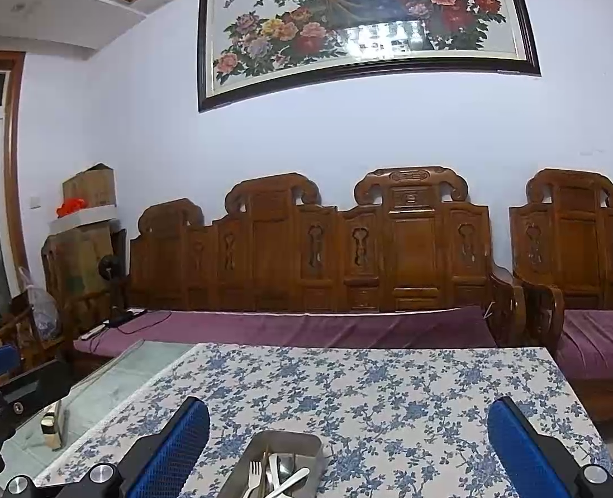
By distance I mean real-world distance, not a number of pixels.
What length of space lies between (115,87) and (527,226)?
9.129 ft

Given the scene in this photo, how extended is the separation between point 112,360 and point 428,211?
1.43m

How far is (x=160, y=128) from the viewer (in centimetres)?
199.3

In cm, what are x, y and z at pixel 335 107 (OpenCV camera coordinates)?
(12.6, -71.2, 161.7)

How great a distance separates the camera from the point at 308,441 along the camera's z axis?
0.51 metres

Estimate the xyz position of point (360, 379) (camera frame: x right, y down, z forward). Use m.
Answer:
(0.123, 0.306, 0.760)

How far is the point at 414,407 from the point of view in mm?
618

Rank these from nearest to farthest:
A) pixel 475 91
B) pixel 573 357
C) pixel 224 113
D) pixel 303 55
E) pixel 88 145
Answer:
pixel 573 357
pixel 475 91
pixel 303 55
pixel 224 113
pixel 88 145

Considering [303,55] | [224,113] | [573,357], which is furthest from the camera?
[224,113]

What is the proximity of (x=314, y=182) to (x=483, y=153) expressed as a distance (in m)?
0.82

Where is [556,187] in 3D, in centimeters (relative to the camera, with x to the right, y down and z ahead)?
(112.2, -33.4, 126.7)

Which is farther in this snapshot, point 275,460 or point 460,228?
point 460,228

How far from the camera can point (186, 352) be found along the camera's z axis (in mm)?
1035

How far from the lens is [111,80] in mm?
2100

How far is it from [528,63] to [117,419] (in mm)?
2090

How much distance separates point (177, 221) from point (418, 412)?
1.78m

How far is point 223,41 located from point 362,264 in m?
1.54

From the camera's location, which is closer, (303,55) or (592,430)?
(592,430)

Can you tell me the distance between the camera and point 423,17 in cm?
137.6

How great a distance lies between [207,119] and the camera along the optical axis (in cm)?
186.8

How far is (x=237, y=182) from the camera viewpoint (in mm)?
1855

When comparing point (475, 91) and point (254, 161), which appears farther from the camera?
point (254, 161)

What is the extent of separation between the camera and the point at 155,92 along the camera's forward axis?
1.97 meters
